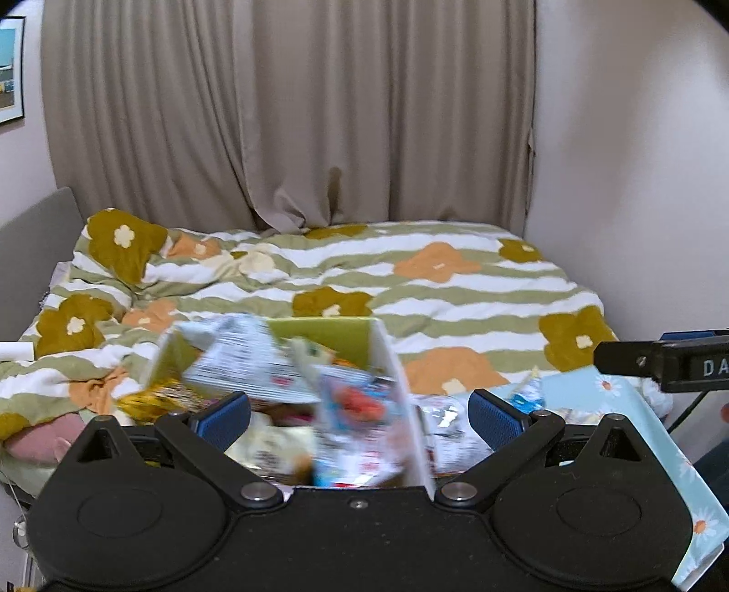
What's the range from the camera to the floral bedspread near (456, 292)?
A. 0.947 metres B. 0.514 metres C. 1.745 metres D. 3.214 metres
A
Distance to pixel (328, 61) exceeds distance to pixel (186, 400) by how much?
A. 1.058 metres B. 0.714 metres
B
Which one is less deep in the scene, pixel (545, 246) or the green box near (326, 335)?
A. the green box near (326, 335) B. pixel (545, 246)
A
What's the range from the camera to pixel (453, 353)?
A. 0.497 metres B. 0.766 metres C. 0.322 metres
B
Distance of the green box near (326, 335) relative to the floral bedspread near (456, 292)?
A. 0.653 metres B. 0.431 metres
A
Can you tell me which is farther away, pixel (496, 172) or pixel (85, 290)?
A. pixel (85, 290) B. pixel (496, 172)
B
